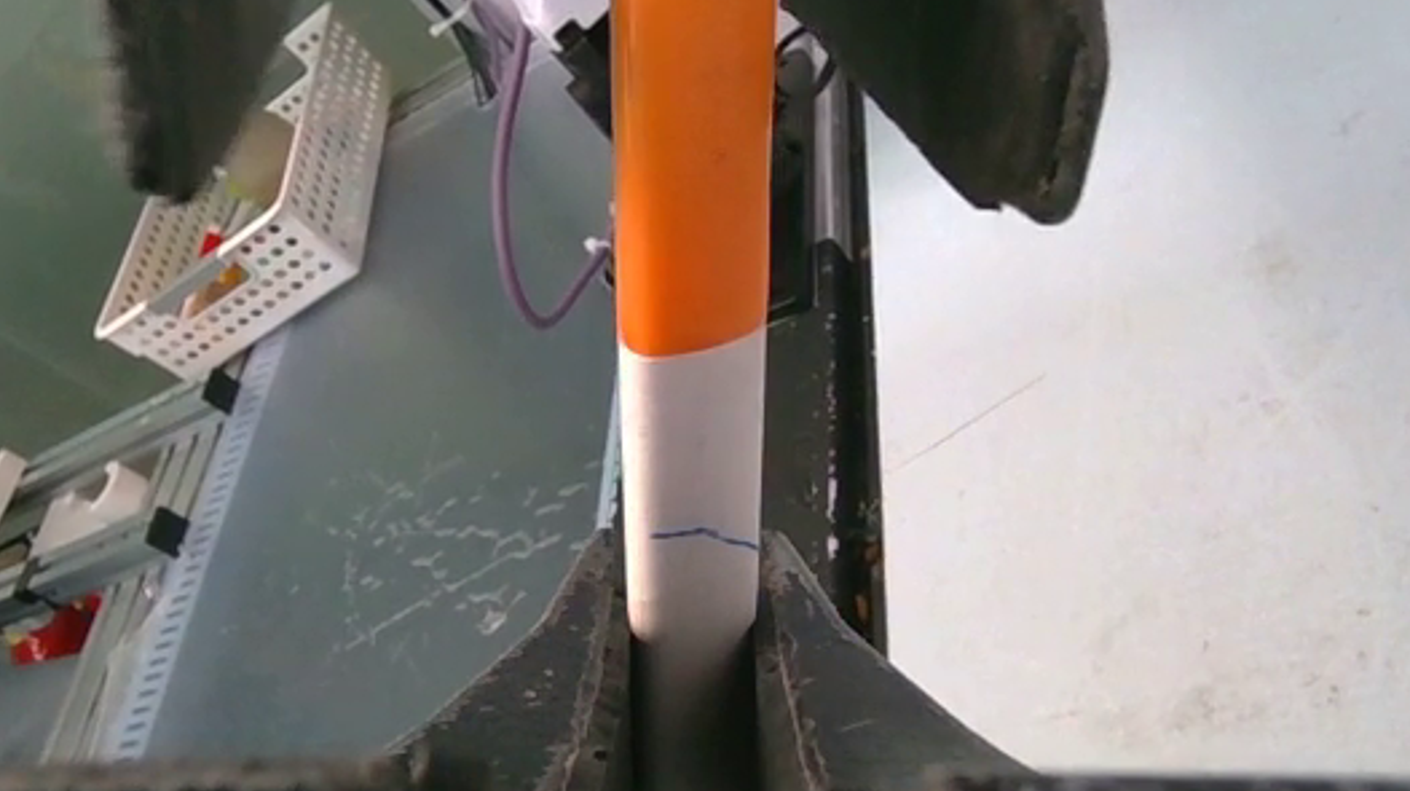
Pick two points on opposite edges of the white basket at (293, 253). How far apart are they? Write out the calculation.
Physical size ≈ 31.7 cm
Opposite edges: (148, 361), (388, 76)
Size in pixels = √((388 − 148)² + (361 − 76)²) = 373 px
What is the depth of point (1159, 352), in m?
0.44
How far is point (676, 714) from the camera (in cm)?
10.6
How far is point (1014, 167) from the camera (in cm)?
8.4
